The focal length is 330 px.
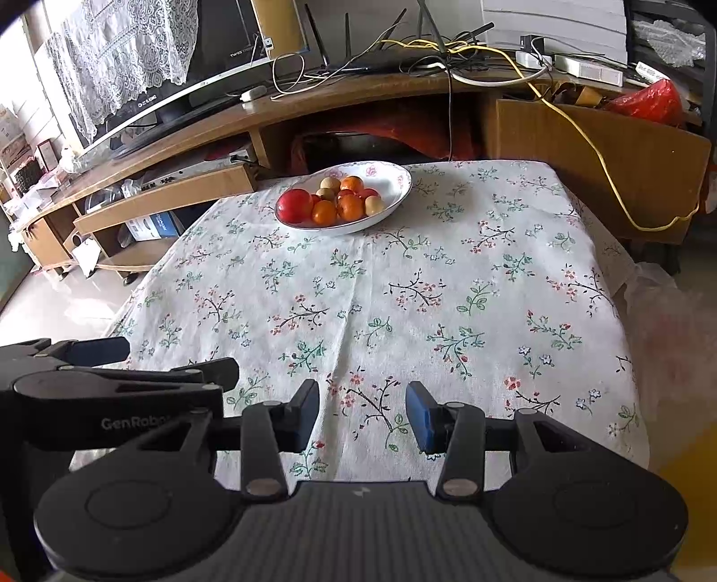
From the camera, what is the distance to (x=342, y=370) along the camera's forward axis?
0.271 metres

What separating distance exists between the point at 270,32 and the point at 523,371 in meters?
0.769

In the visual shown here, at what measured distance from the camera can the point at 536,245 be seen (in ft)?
1.020

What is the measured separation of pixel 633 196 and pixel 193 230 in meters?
0.753

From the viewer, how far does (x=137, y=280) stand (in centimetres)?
95.7

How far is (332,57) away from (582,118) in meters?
0.570

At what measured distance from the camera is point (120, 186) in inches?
24.99

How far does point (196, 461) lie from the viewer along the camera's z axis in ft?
0.202

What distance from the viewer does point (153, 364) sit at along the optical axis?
312 millimetres

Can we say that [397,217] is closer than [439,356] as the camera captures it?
No

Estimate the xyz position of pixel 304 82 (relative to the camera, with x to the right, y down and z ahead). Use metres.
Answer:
(-0.127, -0.504, 0.603)

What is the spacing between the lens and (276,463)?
0.065 meters

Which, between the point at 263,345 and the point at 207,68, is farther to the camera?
the point at 207,68

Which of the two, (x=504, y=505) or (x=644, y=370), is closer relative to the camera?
(x=504, y=505)

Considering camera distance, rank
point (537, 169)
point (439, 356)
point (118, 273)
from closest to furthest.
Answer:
1. point (439, 356)
2. point (537, 169)
3. point (118, 273)

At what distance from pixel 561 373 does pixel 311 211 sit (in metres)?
0.323

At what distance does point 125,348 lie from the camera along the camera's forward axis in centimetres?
20.6

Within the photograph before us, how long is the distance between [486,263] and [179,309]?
0.353 meters

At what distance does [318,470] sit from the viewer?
21.5cm

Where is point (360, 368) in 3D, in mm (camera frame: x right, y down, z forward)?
(-1, 47, 270)

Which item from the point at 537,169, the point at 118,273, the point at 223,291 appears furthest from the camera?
the point at 118,273

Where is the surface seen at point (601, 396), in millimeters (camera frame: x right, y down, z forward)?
(170, 61, 187)

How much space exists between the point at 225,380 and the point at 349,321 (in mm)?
151
